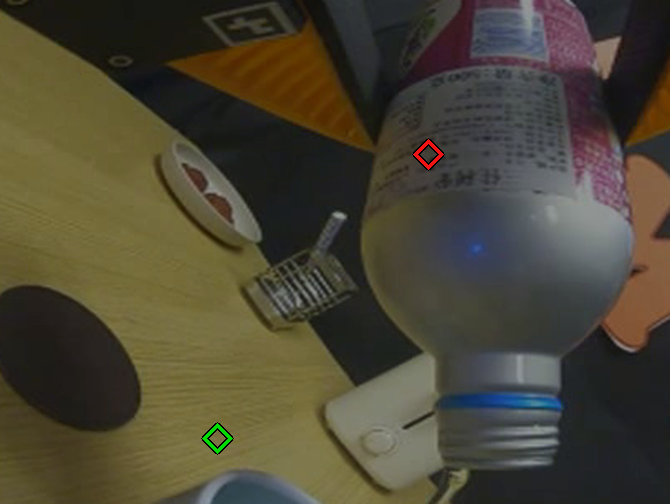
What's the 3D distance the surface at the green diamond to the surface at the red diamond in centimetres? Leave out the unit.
28.2
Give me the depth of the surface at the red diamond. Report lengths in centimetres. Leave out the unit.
11.1
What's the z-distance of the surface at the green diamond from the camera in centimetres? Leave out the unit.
32.5
